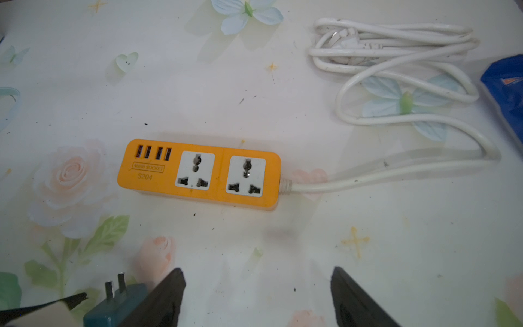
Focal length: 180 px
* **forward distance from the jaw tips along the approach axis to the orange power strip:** 90 mm.
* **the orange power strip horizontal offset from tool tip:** Left: 42 mm.
